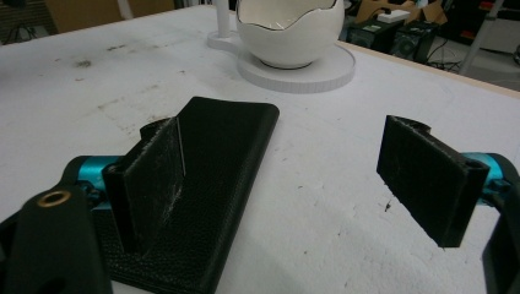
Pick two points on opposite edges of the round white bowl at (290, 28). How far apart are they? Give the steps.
Actual size ≈ 12.0 cm
Edge pixels: (239, 34), (339, 34)
Size in the image = 339 - 239 = 100 px
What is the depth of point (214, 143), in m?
0.224
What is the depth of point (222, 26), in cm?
43.5
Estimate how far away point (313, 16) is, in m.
0.282
